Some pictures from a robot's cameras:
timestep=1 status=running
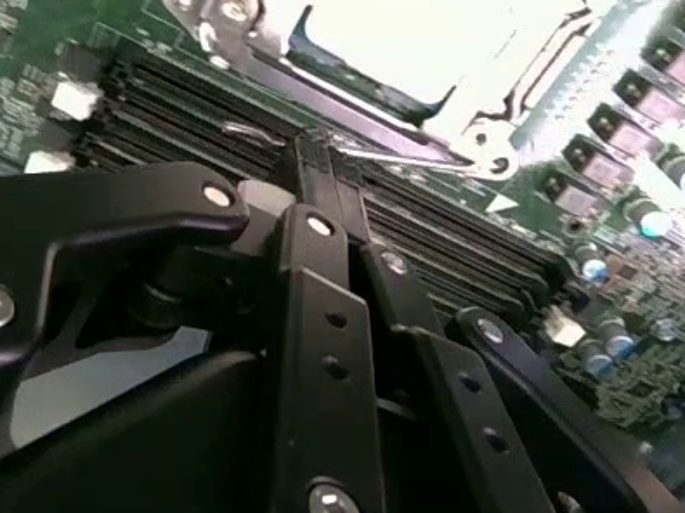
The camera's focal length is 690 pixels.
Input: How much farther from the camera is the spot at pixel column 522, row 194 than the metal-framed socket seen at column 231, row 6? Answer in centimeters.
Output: Roughly 4.1 cm
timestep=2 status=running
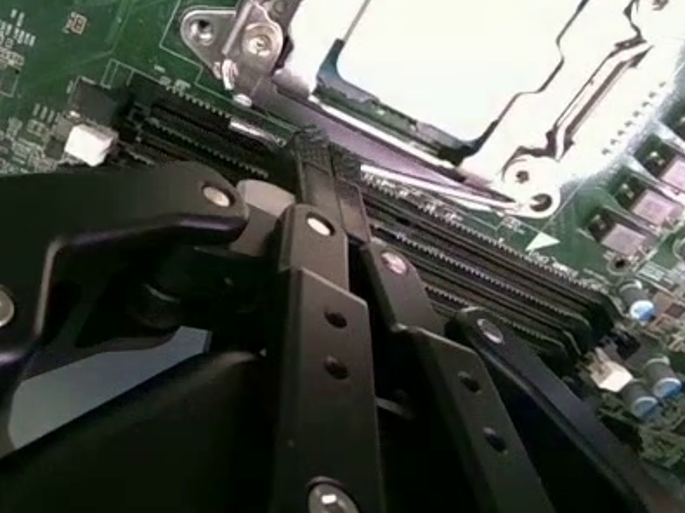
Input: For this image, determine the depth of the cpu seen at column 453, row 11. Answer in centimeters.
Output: Roughly 14.3 cm
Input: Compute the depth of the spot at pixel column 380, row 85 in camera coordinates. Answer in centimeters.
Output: Roughly 15.0 cm
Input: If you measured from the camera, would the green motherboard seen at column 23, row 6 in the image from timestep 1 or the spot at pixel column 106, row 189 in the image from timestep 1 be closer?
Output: The spot at pixel column 106, row 189 in the image from timestep 1
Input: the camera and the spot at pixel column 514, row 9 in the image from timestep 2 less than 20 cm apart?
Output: Yes
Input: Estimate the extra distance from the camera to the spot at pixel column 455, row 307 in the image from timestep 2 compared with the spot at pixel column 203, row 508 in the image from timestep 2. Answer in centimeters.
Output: Roughly 12.9 cm
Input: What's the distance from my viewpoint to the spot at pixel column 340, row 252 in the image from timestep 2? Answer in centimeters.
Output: Roughly 11.5 cm
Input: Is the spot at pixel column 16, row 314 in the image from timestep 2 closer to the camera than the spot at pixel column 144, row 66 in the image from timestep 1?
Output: Yes
